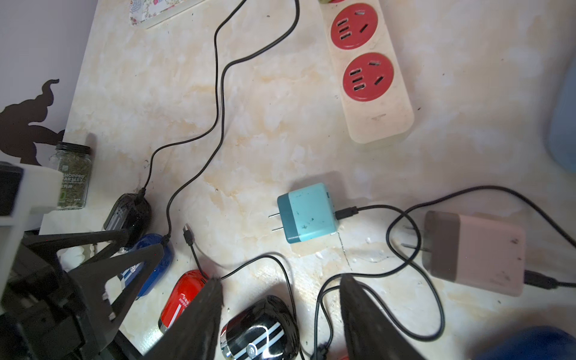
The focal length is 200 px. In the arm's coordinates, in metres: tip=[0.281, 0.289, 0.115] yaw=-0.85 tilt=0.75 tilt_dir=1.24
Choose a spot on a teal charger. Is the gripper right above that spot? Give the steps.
Teal charger: at (307, 211)
Where the gripper would land: (328, 250)
Offset right in the picture ≈ -0.012 m
Offset up in the picture ≈ 0.033 m
Picture right, in the arm's axes = (cos(yaw), sin(yaw)) = (cos(-0.85), sin(-0.85)) = (0.660, -0.751)
Picture up, in the arm's axes = (-sin(yaw), cos(yaw)) = (0.751, 0.660)
Move = offset right × picture right + offset up × picture up = -0.012 × (0.660, -0.751) + 0.033 × (0.751, 0.660) = (0.017, 0.031) m
Goal = tip + move = (0.281, 0.289) + (0.017, 0.031) = (0.298, 0.320) m
Length of the move = √(0.017² + 0.031²) = 0.035 m
Lined up (within 0.02 m)? 0.035 ≥ 0.02, so no
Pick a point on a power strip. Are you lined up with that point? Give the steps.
Power strip: at (367, 71)
Where the gripper would land: (328, 250)
Offset right in the picture ≈ 0.044 m
Offset up in the picture ≈ 0.137 m
Picture right, in the arm's axes = (cos(yaw), sin(yaw)) = (cos(-0.85), sin(-0.85)) = (0.660, -0.751)
Picture up, in the arm's axes = (-sin(yaw), cos(yaw)) = (0.751, 0.660)
Move = offset right × picture right + offset up × picture up = 0.044 × (0.660, -0.751) + 0.137 × (0.751, 0.660) = (0.132, 0.057) m
Goal = tip + move = (0.281, 0.289) + (0.132, 0.057) = (0.413, 0.346) m
Length of the move = √(0.132² + 0.057²) = 0.144 m
Lined up (within 0.02 m)? 0.144 ≥ 0.02, so no
